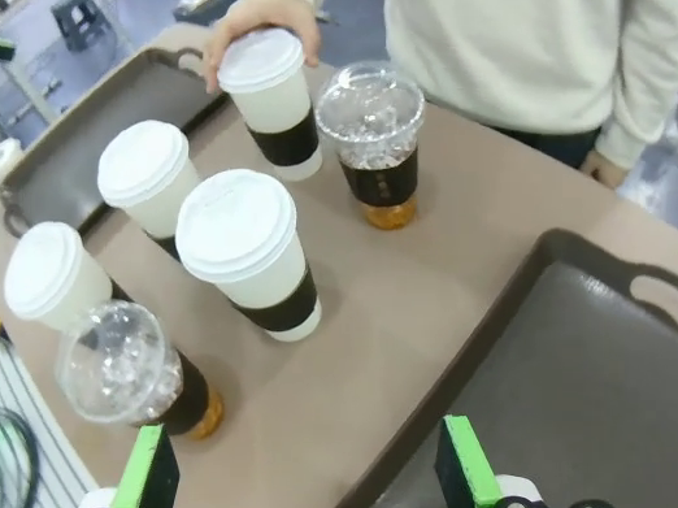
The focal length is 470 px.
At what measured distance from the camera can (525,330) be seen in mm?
404

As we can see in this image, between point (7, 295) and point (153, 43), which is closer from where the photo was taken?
point (7, 295)

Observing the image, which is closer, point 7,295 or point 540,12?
point 7,295

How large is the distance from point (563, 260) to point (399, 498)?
27.4 centimetres

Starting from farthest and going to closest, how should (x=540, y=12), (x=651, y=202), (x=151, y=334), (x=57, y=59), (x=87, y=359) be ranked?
(x=57, y=59), (x=651, y=202), (x=540, y=12), (x=151, y=334), (x=87, y=359)

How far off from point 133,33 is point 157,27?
8.88 inches

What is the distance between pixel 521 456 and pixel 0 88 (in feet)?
14.276

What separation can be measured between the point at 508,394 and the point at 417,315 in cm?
11.3

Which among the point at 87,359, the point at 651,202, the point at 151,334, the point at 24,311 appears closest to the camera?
the point at 87,359

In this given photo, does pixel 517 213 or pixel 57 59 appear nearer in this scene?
pixel 517 213

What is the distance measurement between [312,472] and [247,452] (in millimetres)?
64

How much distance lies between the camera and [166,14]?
292.1cm

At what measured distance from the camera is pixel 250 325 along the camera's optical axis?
463 mm

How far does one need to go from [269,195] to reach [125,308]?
0.129m

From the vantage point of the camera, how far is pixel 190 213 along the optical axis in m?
0.328

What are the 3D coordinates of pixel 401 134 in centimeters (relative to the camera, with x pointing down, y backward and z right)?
(-9.7, -36.8, 5.0)

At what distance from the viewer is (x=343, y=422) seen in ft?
1.294

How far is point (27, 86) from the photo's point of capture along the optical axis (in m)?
1.917

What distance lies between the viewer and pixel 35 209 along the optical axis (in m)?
0.633

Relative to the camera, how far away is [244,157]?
595 millimetres

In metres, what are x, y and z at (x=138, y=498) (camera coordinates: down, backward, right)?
(0.052, -0.086, -0.044)

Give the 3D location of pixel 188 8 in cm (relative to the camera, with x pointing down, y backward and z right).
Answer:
(-117.8, -196.1, -71.7)

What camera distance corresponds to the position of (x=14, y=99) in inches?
112.36
